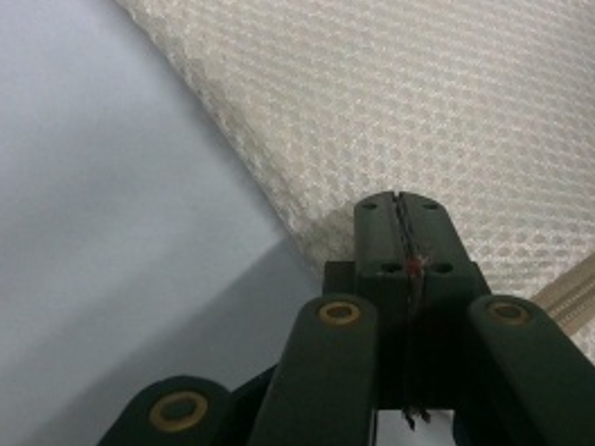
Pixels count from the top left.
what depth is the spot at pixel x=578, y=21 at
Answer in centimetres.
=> 13.5
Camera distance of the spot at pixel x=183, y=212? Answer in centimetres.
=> 10.9
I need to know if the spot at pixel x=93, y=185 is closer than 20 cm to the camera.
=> Yep
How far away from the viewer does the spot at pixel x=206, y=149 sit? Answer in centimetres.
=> 11.4
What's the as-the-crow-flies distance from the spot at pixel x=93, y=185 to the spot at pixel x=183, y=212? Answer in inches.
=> 0.8
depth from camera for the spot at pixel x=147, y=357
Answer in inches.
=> 4.0
